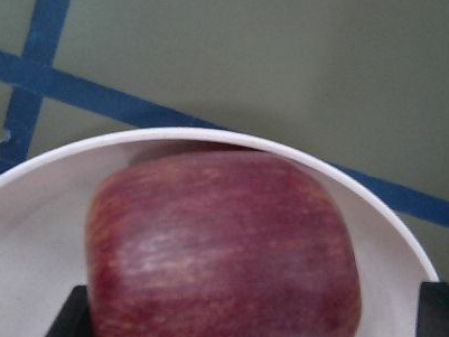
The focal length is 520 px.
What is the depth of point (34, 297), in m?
0.190
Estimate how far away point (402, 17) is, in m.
0.179
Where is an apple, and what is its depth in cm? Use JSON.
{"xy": [225, 296], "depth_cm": 11.9}
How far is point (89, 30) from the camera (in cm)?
17.2
